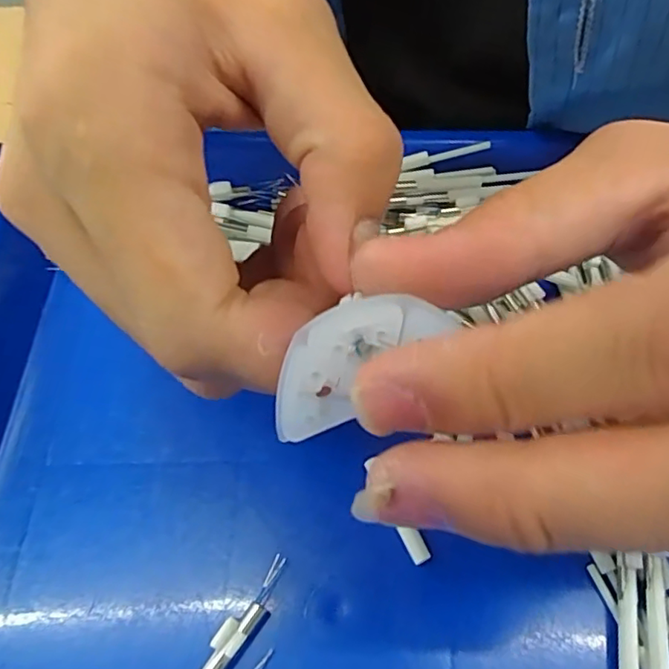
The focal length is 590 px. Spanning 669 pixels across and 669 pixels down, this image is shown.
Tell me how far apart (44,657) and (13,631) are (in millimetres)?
12

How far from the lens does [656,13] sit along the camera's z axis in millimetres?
142

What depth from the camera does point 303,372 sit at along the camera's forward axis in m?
0.104

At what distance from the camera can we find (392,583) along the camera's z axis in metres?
0.164

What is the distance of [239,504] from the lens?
18.0cm

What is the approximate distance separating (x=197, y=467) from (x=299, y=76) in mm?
121

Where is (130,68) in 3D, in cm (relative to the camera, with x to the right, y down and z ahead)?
(-3.5, -4.6, 10.6)

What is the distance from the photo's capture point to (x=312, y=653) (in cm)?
15.7

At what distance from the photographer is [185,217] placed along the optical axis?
0.106 m

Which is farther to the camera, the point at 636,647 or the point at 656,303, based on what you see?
the point at 636,647

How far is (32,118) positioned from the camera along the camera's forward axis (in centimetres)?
10.6

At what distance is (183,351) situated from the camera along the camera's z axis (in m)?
0.106

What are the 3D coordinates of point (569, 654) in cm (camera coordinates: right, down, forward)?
(6.3, 8.6, 14.9)

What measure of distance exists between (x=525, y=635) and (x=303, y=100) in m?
0.144

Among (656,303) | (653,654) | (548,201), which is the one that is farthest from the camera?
(653,654)

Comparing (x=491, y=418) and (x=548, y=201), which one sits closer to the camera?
(x=491, y=418)

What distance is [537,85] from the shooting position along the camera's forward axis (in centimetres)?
17.6

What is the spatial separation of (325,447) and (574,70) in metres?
0.135

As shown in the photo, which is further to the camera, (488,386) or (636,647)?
(636,647)

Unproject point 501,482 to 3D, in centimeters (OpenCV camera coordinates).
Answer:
(2.3, 2.0, 7.8)

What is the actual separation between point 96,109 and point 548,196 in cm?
8.0

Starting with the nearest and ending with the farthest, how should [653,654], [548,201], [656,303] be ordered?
[656,303] → [548,201] → [653,654]

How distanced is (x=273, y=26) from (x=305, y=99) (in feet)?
0.055
